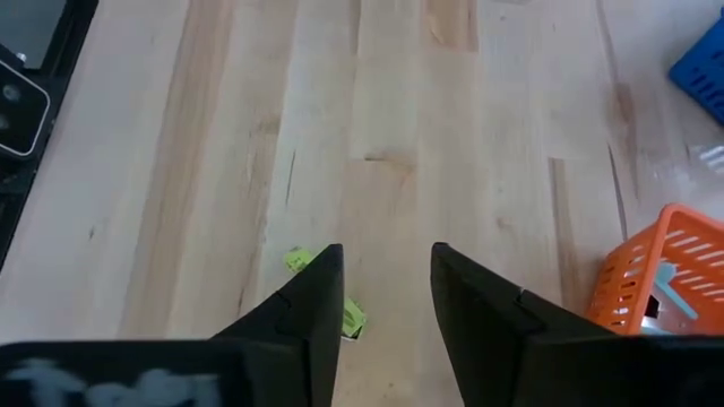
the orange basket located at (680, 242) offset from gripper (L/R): 154mm to the right.
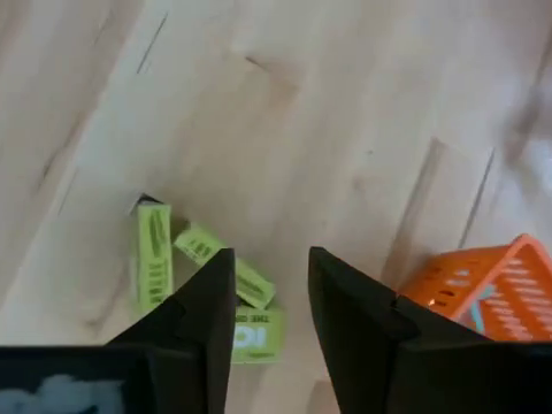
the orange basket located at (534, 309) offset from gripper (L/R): 143mm to the right.
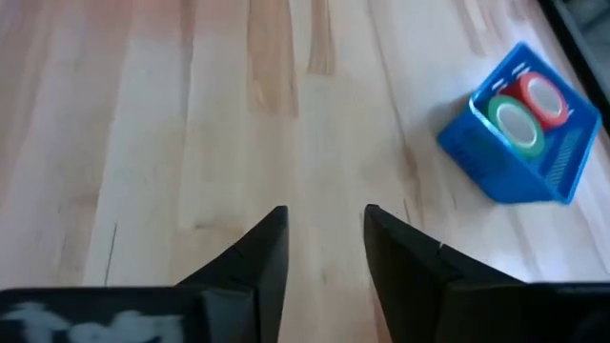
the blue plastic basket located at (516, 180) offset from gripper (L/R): 170mm to the right.
